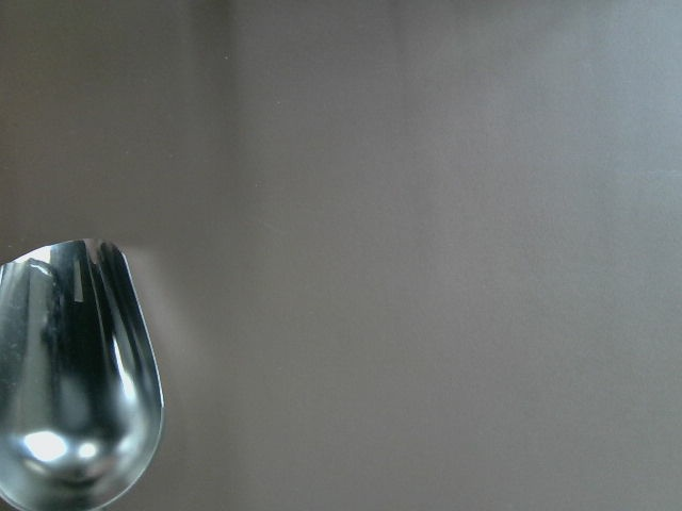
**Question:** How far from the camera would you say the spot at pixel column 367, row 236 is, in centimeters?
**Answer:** About 30.7 centimeters

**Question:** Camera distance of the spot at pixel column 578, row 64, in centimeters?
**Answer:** About 31.5 centimeters

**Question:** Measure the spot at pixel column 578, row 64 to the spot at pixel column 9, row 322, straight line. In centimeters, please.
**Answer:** About 37.2 centimeters

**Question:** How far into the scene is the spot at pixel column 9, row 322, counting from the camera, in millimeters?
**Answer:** About 268 millimeters

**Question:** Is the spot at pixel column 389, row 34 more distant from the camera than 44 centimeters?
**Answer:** No

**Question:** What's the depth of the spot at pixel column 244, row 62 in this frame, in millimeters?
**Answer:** About 301 millimeters

